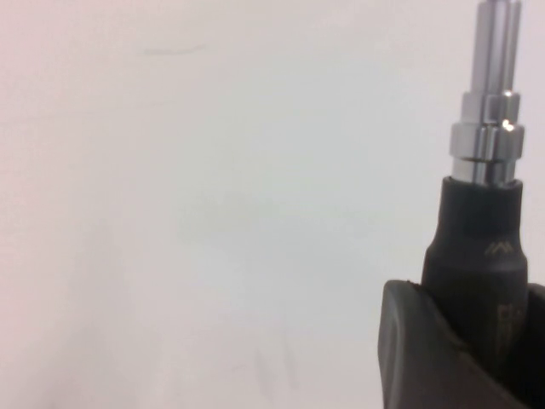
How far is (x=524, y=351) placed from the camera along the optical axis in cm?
10.8

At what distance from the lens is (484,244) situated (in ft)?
0.346

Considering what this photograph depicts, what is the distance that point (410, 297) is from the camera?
0.098 metres

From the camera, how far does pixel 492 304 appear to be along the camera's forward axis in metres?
0.105

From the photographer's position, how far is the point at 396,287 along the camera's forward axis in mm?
106

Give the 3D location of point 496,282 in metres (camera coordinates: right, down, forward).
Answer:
(0.046, 0.014, 0.105)

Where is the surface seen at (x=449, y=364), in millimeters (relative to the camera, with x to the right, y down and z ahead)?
(25, 21, 71)

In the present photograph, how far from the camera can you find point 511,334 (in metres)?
0.106

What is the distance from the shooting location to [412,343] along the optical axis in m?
0.079

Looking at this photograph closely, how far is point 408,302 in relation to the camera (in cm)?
9.6

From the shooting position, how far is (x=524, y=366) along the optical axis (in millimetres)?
108

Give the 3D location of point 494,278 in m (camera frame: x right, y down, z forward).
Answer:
(0.046, 0.014, 0.105)
